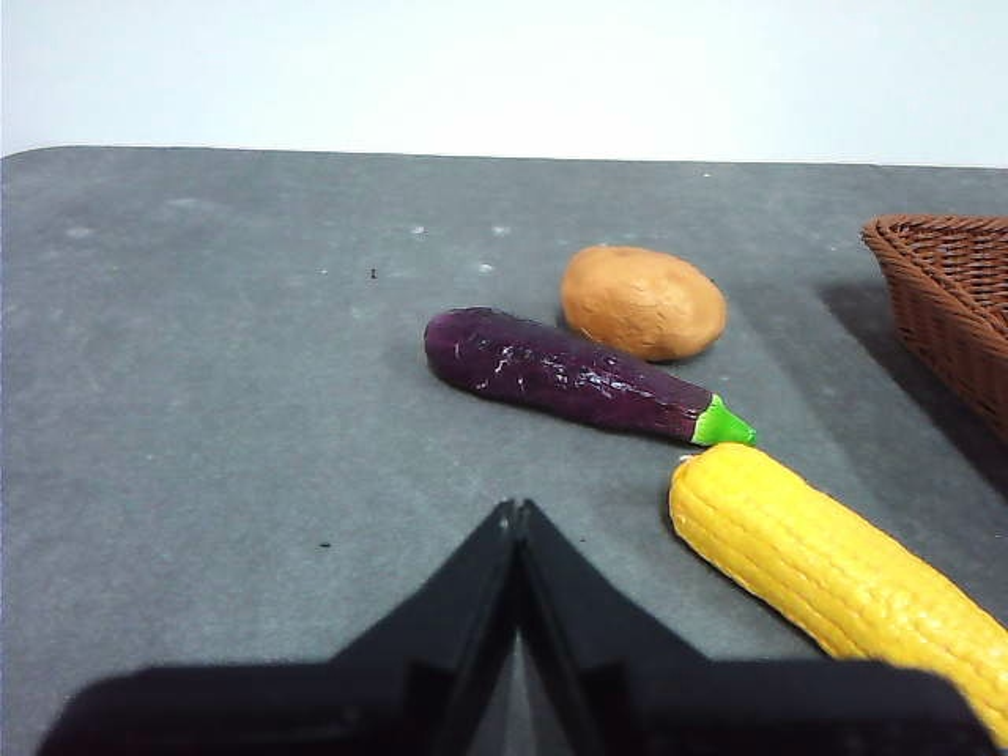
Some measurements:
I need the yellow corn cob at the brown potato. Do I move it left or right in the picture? left
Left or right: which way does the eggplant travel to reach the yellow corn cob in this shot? right
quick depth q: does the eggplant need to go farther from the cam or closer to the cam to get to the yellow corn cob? closer
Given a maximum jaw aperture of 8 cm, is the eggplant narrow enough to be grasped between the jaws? yes
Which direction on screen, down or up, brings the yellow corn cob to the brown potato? up
